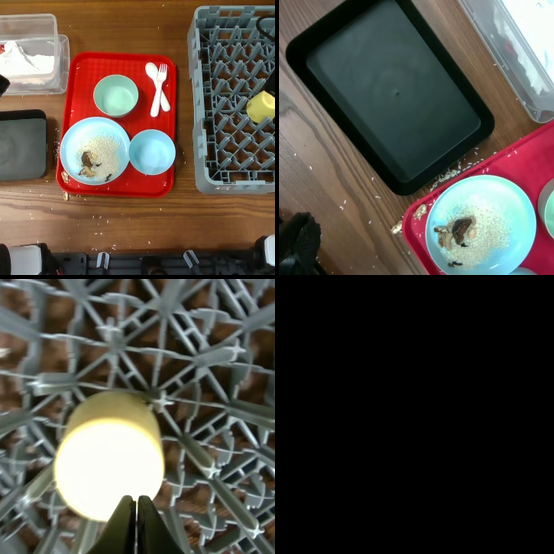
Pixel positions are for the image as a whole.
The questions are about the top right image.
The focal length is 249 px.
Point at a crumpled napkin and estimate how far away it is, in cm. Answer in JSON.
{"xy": [548, 46], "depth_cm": 38.6}
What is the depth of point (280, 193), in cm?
39.4
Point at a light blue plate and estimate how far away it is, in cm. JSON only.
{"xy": [517, 200], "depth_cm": 42.1}
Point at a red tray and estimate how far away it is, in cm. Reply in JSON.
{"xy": [544, 153], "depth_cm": 42.7}
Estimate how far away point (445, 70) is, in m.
0.400
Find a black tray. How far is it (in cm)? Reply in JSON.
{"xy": [390, 91], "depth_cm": 39.5}
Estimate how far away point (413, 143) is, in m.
0.407
